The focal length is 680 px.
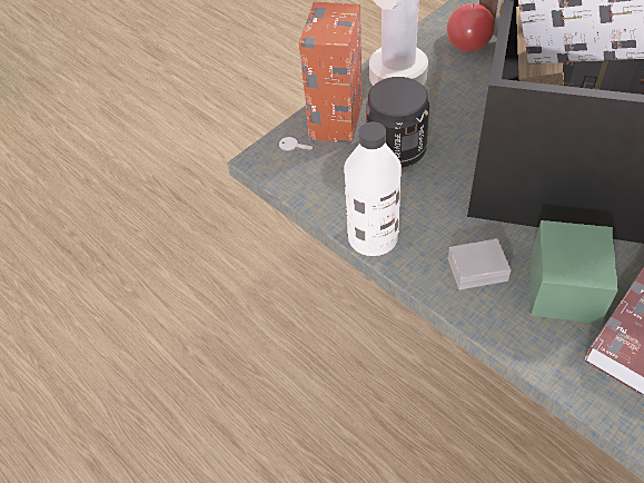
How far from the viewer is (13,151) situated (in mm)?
2235

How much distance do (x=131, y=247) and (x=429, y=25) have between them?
115.2cm

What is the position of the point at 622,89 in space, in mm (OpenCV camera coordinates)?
(426, -215, 967)

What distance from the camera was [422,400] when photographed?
1614 mm

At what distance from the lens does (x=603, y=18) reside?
30.35 inches

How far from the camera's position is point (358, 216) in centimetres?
81.4

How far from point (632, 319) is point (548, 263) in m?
0.109

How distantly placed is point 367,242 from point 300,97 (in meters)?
1.544

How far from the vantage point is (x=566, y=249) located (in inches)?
30.21

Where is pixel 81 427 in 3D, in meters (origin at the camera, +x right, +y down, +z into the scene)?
(-0.580, 0.450, 1.626)

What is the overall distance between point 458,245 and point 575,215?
0.494ft

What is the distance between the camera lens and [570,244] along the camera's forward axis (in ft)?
2.532

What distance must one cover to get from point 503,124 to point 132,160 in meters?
1.634

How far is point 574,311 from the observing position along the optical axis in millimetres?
776

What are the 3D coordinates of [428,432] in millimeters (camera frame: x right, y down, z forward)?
(246, 440, 1565)

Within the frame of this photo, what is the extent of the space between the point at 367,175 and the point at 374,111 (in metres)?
0.167

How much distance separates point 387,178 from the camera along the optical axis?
2.510 feet

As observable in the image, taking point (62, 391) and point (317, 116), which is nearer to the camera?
point (317, 116)

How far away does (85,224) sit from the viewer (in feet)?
6.630
